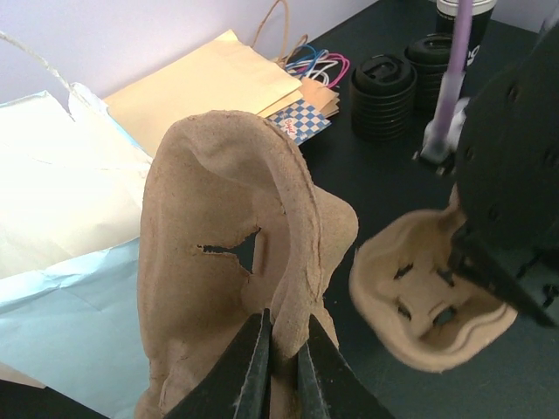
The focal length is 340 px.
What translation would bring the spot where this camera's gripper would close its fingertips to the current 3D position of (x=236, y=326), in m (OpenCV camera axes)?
(-0.021, 0.019, 0.060)

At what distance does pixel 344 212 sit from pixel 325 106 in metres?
0.475

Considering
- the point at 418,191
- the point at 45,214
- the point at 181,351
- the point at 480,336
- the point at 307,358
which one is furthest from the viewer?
the point at 418,191

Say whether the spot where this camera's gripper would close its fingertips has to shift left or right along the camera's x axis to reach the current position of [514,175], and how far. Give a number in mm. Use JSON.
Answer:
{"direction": "right", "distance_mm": 71}

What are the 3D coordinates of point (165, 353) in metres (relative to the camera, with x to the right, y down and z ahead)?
(-0.049, 0.061, 0.145)

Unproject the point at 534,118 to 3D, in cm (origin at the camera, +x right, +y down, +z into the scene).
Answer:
(7.2, -2.6, 9.5)

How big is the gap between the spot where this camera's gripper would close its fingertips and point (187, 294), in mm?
62

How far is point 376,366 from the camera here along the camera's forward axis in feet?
1.131

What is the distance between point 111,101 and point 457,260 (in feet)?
1.779

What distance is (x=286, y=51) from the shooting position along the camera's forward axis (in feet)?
2.319

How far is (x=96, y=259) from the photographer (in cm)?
16.0

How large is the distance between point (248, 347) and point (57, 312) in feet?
0.524

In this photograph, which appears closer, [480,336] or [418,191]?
[480,336]

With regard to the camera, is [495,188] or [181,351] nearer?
[495,188]

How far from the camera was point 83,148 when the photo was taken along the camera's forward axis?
1.047 ft

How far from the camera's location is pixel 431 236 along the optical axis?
0.274 metres

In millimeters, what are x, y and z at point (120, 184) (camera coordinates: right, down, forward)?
(-171, -29, 363)

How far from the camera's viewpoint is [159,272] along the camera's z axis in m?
0.134

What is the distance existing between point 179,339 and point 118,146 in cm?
14.4

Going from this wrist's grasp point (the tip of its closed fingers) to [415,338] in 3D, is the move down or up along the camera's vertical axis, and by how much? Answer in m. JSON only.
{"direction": "down", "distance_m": 0.061}

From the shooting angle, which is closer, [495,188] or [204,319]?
[495,188]

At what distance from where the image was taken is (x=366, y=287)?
0.880 ft

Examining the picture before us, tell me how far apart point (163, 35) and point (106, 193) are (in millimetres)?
333

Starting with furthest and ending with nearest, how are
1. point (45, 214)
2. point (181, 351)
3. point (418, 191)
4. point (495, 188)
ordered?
point (418, 191) > point (45, 214) > point (181, 351) > point (495, 188)

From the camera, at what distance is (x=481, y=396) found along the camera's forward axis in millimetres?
312

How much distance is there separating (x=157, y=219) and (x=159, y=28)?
535 millimetres

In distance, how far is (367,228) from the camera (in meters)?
0.435
